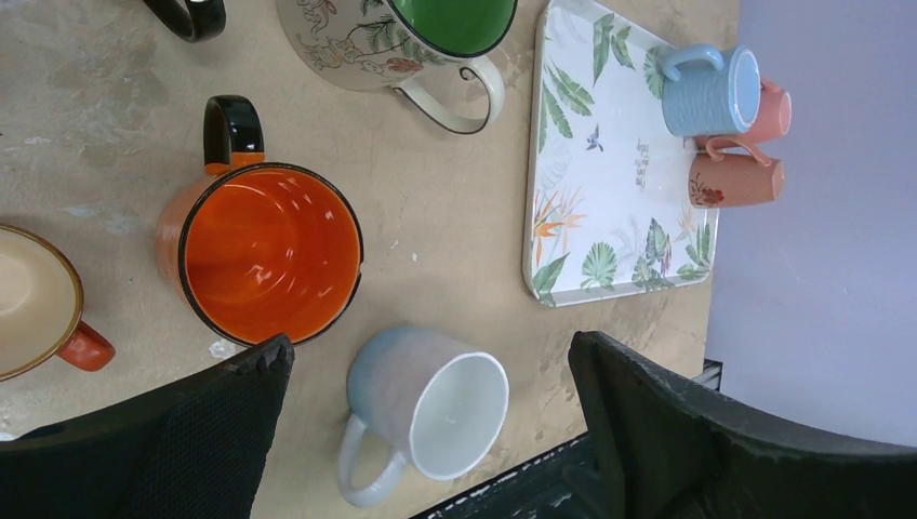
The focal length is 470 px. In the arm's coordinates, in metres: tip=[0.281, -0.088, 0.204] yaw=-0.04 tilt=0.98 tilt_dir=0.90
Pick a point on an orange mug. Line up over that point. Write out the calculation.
Orange mug: at (258, 238)
Spot straight below the gripper: (255, 281)
Offset right in the picture ~ 0.003 m
Offset up in the picture ~ 0.027 m
Picture right, in the arm's axes = (cos(yaw), sin(yaw)) = (cos(-0.04), sin(-0.04)) = (0.999, -0.040)
Picture up, in the arm's axes = (-sin(yaw), cos(yaw)) = (0.040, 0.999)
Move = offset right * picture right + offset up * picture up = 0.003 * (0.999, -0.040) + 0.027 * (0.040, 0.999) = (0.004, 0.027) m
New position = tip + move = (0.281, -0.088) + (0.004, 0.027) = (0.285, -0.061) m
Distance to move = sqrt(0.004**2 + 0.027**2) = 0.027 m
Already lined up (within 0.02 m)? 0.027 >= 0.02, so no
